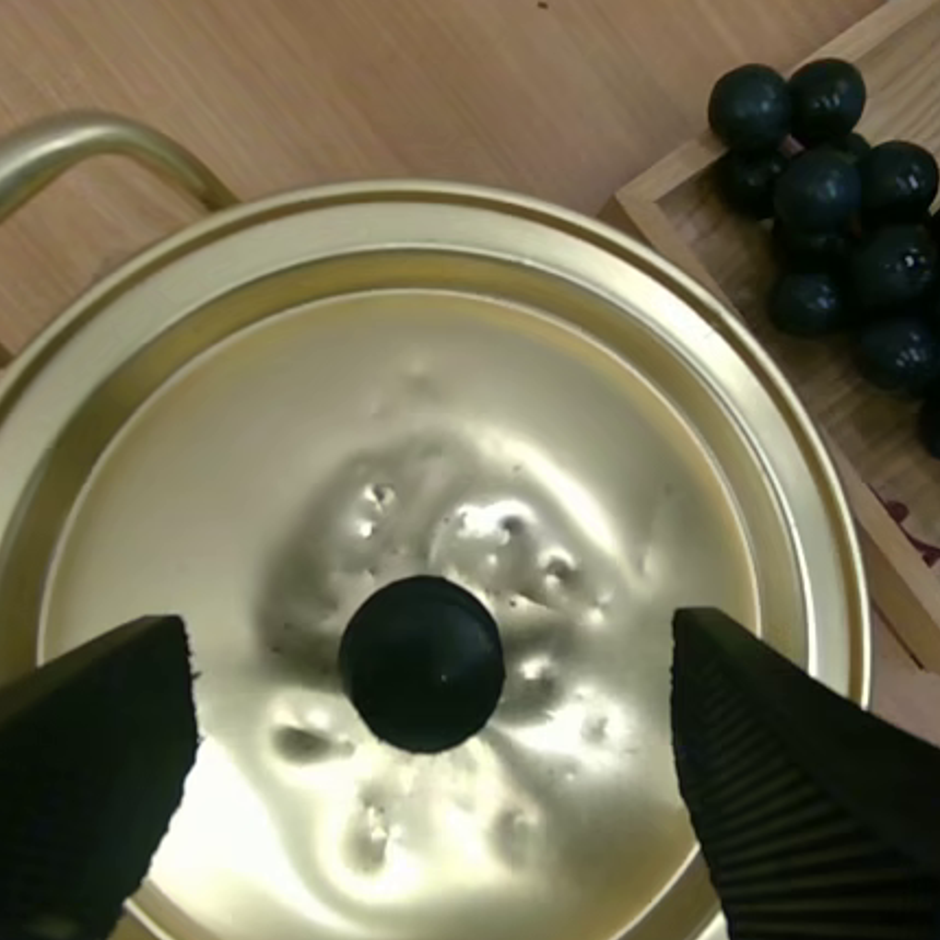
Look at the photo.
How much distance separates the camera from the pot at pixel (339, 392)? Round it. 6 inches
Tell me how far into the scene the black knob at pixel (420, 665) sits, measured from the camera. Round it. 5 inches
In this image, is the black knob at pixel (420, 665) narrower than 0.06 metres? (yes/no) yes
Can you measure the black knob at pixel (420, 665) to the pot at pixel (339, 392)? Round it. 2 inches
